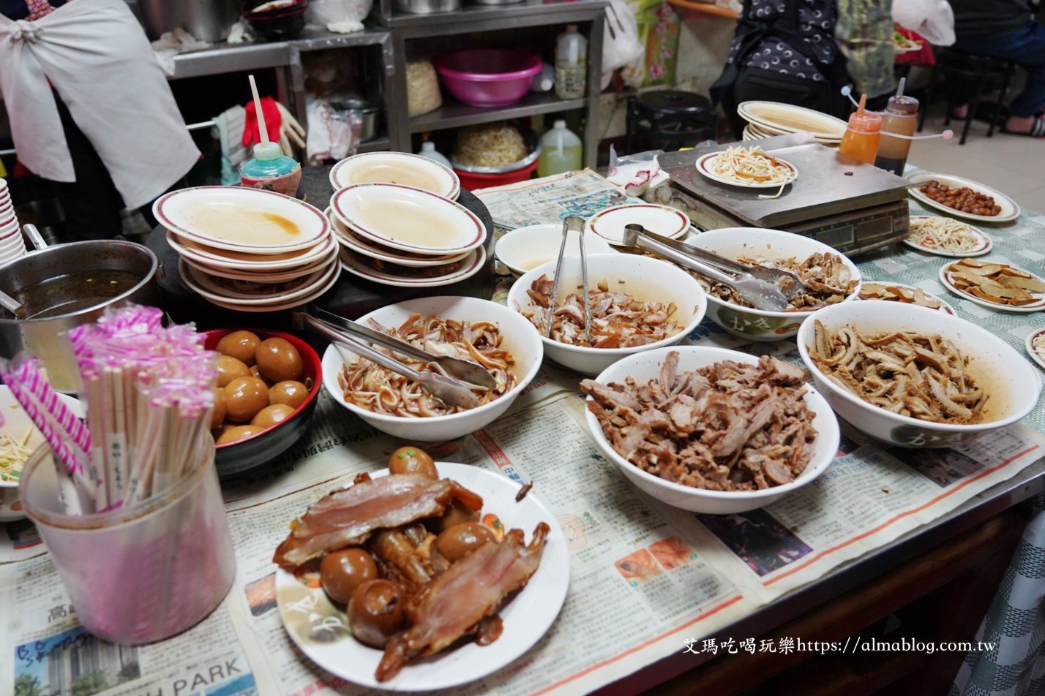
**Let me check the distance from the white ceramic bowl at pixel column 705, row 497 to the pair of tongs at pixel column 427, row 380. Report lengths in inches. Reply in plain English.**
The distance is about 10.9 in.

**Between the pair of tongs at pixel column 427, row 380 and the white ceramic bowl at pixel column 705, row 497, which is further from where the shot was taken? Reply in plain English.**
The more distant is the pair of tongs.

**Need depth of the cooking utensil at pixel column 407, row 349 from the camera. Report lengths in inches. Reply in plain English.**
That's 34.0 in.

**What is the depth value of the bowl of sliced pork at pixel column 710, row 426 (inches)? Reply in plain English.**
It's about 31.4 in away.

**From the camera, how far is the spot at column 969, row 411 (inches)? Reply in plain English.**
It's about 33.2 in away.

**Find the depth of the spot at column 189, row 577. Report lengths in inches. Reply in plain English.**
The camera is 26.2 in from the spot at column 189, row 577.

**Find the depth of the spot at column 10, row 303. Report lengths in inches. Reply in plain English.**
Depth: 32.6 in.

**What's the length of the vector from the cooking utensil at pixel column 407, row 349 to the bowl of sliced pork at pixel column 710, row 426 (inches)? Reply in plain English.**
They're about 11.7 in apart.

